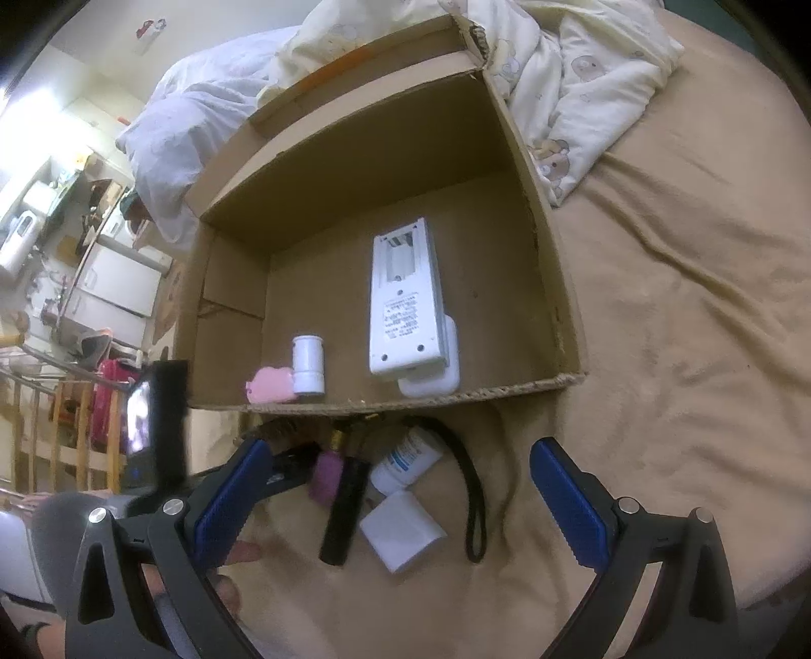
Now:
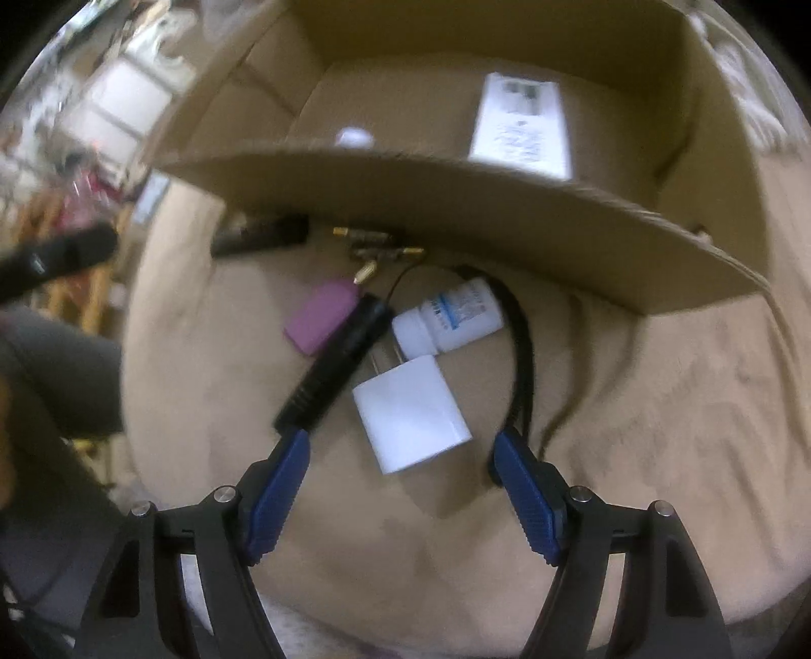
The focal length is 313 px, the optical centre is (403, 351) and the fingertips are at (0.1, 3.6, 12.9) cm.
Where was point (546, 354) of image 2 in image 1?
[485, 458]
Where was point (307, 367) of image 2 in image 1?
[328, 516]
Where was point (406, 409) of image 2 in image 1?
[396, 528]
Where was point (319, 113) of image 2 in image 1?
[277, 309]
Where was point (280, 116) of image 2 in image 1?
[250, 324]
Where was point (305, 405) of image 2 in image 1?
[335, 543]
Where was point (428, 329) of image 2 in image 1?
[390, 475]
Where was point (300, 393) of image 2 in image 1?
[329, 536]
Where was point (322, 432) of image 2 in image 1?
[352, 558]
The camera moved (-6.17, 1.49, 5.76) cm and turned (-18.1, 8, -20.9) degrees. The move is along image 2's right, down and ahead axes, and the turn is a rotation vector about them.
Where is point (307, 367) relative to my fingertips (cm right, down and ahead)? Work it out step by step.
Same point in image 1: (328, 516)
Lens distortion: too large to triangulate
Depth ≈ 16.2 cm
Right of the camera = (x − centre x) × depth / focal length = (307 − 403) × 16.2 / 313 = -5.0 cm
Down from the camera = (y − centre y) × depth / focal length = (367 − 351) × 16.2 / 313 = 0.8 cm
From the fingertips = (right, down, depth) − fingertips = (-5.0, 0.8, 16.2) − (0.1, 3.6, 12.9) = (-5.1, -2.8, 3.3) cm
Would the fingertips close on that exact spot? no
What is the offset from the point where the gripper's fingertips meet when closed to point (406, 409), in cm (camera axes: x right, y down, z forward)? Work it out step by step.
Same point in image 1: (396, 528)
Lens distortion: too large to triangulate
Depth ≈ 12.9 cm
Right of the camera = (x − centre x) × depth / focal length = (406 − 403) × 12.9 / 313 = 0.1 cm
Down from the camera = (y − centre y) × depth / focal length = (409 − 351) × 12.9 / 313 = 2.4 cm
From the fingertips = (right, down, depth) − fingertips = (0.1, 2.4, 12.9) − (0.1, 3.6, 12.9) = (0.0, -1.2, 0.0) cm
Would the fingertips close on that exact spot? maybe
